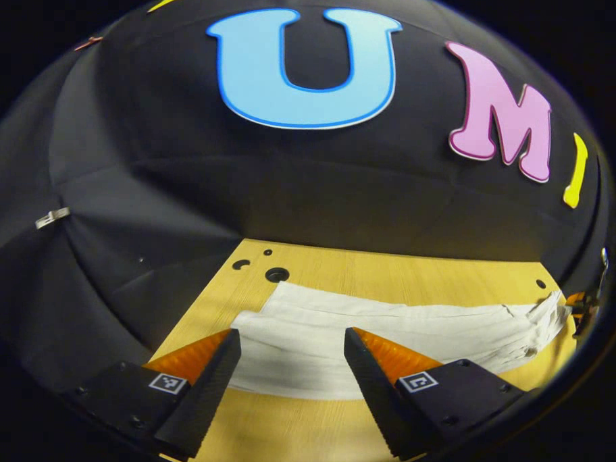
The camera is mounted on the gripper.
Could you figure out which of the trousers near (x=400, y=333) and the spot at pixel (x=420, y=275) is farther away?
My answer is the spot at pixel (x=420, y=275).
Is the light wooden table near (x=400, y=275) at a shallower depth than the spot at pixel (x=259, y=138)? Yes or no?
No.
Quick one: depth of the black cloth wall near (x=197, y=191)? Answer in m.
I'd estimate 0.455 m.
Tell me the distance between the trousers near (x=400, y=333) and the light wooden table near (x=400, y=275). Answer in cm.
About 18.7 cm, straight-line.
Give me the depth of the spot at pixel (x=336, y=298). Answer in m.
About 0.403 m from the camera.
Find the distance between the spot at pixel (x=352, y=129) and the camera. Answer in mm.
Roughly 314 mm.
